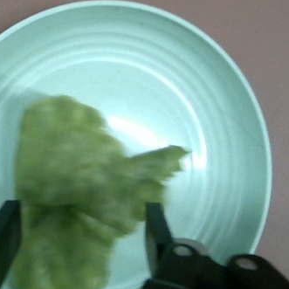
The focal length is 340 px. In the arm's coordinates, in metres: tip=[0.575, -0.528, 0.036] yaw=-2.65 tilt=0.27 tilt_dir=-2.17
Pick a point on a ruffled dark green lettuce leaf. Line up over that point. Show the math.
Ruffled dark green lettuce leaf: at (74, 206)
Going straight down, the gripper lands at: (76, 215)
Error right in the image ≈ -0.002 m
Error up in the image ≈ 0.005 m
Image right, in the arm's axes = (cos(yaw), sin(yaw)) = (cos(-2.65), sin(-2.65)) = (-0.882, -0.472)
Image up, in the arm's axes = (-sin(yaw), cos(yaw)) = (0.472, -0.882)
Move = error right × image right + error up × image up = -0.002 × (-0.882, -0.472) + 0.005 × (0.472, -0.882) = (0.004, -0.003) m
Target = tip + move = (0.575, -0.528) + (0.004, -0.003) = (0.579, -0.531) m
Length of the move = √(0.004² + (-0.003)²) = 0.005 m
Lined up before the move (within 0.02 m)? 0.005 < 0.02, so yes
